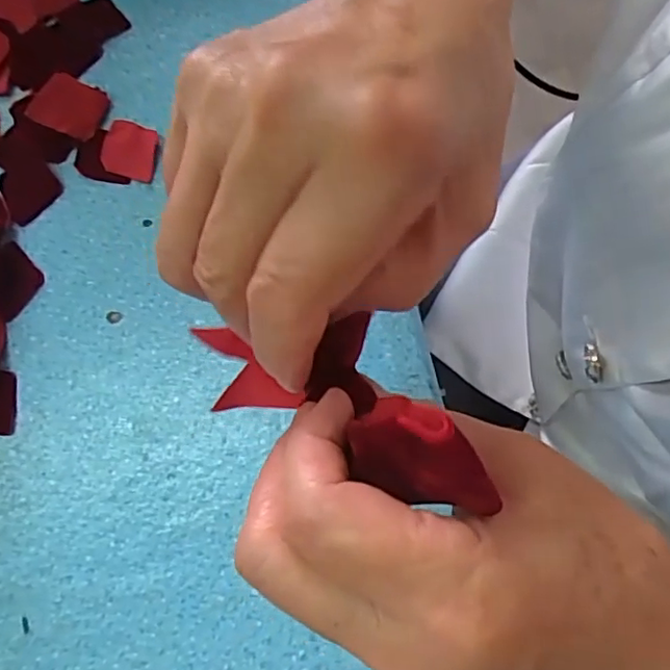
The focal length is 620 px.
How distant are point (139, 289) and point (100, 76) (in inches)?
5.76

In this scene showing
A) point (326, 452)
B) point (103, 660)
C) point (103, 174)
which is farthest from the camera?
point (103, 174)

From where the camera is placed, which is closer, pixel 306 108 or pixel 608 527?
pixel 306 108

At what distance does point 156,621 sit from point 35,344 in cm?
16.6

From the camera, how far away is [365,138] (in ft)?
0.43

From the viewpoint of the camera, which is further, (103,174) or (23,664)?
(103,174)

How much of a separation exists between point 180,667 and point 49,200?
10.76 inches

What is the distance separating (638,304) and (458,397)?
199 millimetres

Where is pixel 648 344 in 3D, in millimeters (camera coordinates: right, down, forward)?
(121, 4, 240)

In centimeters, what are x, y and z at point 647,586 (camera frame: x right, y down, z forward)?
(8.0, 6.5, 16.1)

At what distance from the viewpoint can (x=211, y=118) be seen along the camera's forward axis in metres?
0.15

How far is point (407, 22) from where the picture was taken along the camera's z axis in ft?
0.51

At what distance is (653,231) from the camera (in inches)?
8.73

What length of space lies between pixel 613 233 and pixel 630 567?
0.13 m

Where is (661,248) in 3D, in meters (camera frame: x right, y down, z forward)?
(0.116, -0.031, 0.222)

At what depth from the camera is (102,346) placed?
13.97 inches

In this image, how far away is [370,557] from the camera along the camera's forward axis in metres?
0.14

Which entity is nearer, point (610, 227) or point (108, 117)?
point (610, 227)

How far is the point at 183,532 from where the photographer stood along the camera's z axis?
0.33m

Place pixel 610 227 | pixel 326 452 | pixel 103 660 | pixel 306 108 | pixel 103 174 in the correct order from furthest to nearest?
pixel 103 174, pixel 103 660, pixel 610 227, pixel 326 452, pixel 306 108

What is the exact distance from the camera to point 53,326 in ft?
1.18

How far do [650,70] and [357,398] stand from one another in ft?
0.48

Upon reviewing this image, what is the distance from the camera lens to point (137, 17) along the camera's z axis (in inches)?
16.03
